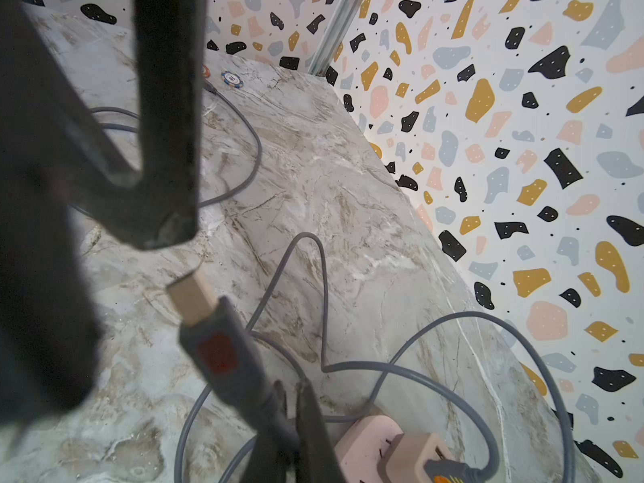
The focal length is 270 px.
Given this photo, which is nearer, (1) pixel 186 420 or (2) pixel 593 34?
(1) pixel 186 420

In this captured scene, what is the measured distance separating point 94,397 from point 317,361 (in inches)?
7.50

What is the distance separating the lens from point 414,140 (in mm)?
590

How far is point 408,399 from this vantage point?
0.324 meters

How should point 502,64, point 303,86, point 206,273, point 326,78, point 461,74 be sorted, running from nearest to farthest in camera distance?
1. point 206,273
2. point 502,64
3. point 461,74
4. point 303,86
5. point 326,78

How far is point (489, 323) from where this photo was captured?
502 mm

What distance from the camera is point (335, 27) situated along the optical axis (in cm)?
64.9

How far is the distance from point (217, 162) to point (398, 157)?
414mm

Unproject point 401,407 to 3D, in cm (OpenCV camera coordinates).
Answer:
(8.6, 17.1, 31.4)

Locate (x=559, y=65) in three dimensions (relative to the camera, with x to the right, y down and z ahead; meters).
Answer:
(0.335, -0.235, 0.427)

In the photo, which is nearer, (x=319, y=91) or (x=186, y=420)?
(x=186, y=420)

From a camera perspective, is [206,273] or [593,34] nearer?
[206,273]

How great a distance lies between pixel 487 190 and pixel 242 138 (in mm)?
431

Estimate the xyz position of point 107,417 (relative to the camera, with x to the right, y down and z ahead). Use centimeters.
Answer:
(-15.1, 11.6, 17.5)

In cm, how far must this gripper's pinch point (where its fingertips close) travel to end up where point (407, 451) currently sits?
18.6

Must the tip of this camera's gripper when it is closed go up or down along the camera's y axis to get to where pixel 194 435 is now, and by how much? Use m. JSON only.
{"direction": "down", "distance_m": 0.088}

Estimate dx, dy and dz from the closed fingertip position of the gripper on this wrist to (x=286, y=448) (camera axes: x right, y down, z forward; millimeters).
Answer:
(1, -2, -28)

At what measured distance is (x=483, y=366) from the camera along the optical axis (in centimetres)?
42.9

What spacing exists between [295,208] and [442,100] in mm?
366

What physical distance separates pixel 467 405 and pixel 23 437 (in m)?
0.419

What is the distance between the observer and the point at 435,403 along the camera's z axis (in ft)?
1.125

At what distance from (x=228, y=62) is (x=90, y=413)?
21.21 inches

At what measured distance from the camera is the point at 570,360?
47.0cm

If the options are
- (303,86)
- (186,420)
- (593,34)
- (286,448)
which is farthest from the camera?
(303,86)

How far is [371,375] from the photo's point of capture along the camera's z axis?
1.026 ft

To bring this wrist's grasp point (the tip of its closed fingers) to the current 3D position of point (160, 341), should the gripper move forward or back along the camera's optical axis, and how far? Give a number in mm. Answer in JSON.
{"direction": "forward", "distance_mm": 120}

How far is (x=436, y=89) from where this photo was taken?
54.5cm
